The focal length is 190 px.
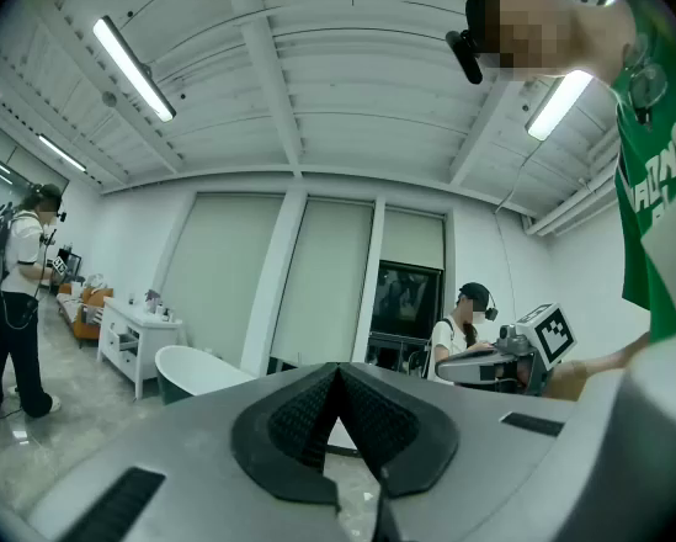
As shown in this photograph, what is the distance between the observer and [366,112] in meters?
1.332

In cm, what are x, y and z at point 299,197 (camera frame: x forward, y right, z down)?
(199.7, -42.7, -82.9)

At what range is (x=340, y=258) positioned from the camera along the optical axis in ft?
6.373

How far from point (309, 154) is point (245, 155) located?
0.838 meters

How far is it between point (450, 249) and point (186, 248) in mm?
3219

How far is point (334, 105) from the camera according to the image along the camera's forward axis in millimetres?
1308

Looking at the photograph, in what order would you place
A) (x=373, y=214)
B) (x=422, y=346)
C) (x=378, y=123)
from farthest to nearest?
1. (x=373, y=214)
2. (x=422, y=346)
3. (x=378, y=123)

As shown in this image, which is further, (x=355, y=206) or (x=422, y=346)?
(x=355, y=206)

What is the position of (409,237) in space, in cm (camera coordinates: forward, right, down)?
(197.0, 78.6, -37.4)

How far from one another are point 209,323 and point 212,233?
44.93 inches

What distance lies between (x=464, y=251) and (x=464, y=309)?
0.978 meters

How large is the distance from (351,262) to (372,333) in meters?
0.742

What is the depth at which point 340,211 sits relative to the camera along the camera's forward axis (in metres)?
2.099

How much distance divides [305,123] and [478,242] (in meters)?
2.110

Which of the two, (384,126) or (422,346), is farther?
(422,346)

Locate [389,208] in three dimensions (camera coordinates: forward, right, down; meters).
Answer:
(2.059, 0.598, -0.718)

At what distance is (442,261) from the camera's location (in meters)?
1.873

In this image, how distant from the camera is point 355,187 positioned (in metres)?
1.935

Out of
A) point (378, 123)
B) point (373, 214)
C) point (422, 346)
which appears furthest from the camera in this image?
point (373, 214)

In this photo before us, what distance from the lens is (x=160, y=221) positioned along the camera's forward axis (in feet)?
6.578

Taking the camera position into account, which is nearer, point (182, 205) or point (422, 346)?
point (422, 346)

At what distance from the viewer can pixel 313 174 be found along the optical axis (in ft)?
6.641

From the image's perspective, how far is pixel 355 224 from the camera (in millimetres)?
2040
